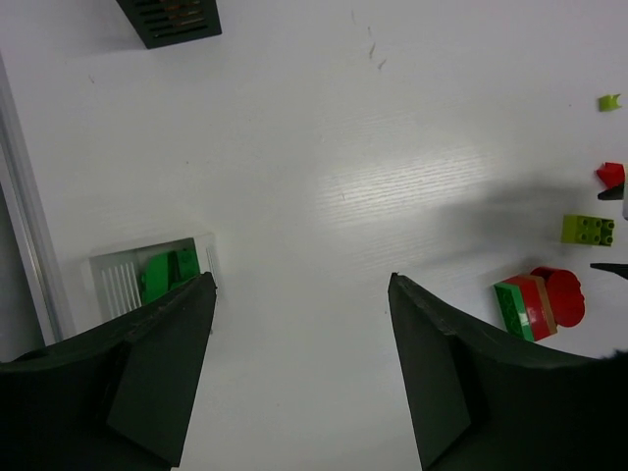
**Tell me how far the end effector's fingertips are from the green lego brick located at <508, 293>. A rough figure will do.**
0.34 m

